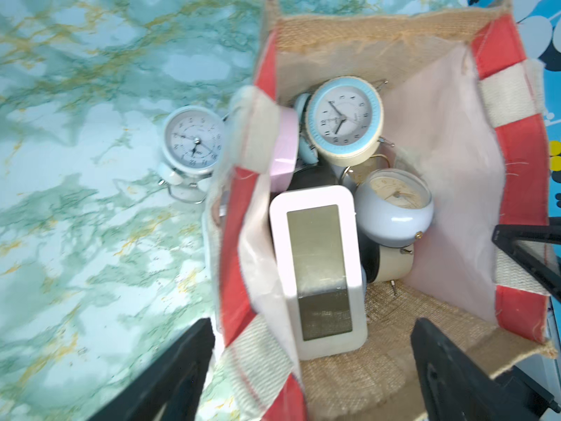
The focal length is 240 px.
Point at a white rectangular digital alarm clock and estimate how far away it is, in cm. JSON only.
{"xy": [312, 215], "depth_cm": 20.6}
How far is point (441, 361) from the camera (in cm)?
7.4
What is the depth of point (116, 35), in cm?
29.5
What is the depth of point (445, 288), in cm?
25.6
